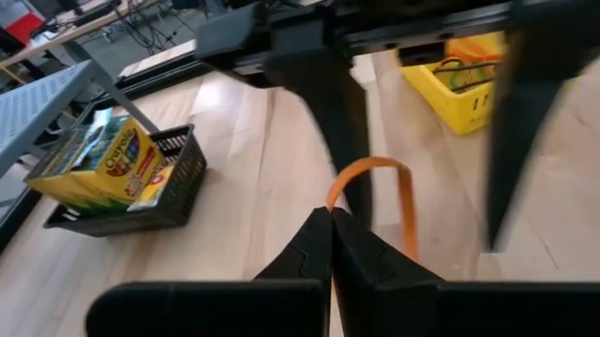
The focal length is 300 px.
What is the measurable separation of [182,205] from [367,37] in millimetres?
252

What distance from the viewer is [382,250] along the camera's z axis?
0.073 meters

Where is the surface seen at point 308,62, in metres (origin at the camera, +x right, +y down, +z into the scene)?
(0.002, -0.041, 0.113)

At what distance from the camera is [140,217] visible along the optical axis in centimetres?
28.8

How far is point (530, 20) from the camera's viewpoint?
0.265 ft

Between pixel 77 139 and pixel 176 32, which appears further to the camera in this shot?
pixel 176 32

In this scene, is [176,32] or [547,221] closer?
[547,221]

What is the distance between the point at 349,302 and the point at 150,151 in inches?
11.92

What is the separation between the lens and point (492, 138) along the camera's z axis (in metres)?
0.100

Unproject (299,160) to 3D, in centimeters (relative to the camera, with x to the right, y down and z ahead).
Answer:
(-0.3, -1.1, 31.4)

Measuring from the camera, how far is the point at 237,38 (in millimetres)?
121

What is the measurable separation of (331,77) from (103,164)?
0.238 m

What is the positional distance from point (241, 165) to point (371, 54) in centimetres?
21.9

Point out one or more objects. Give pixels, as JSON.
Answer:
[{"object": "orange band", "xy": [339, 192]}]

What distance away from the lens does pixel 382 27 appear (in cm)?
11.7

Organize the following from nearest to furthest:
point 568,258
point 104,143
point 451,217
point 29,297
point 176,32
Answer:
point 568,258
point 451,217
point 104,143
point 29,297
point 176,32

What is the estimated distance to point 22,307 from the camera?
32.5 centimetres

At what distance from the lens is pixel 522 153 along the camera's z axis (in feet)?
0.310
